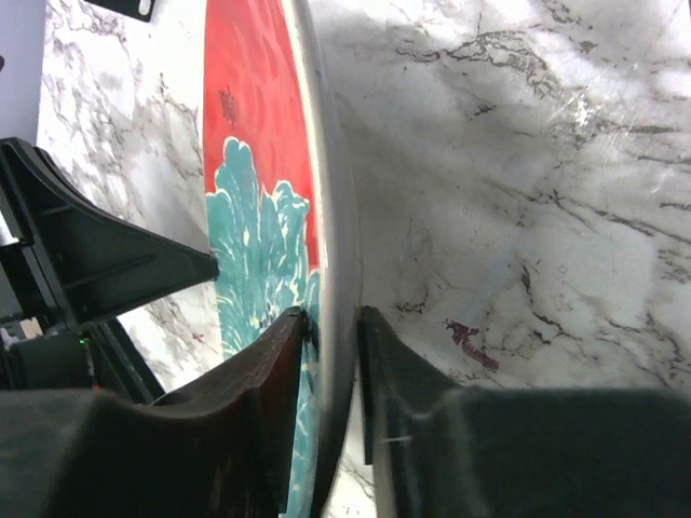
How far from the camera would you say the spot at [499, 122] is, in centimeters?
15.2
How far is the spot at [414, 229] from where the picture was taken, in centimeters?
17.9
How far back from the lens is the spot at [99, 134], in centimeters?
37.1
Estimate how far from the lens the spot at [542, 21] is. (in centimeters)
14.0
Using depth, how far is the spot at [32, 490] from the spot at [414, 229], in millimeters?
160
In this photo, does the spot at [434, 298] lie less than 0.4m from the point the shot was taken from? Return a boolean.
True
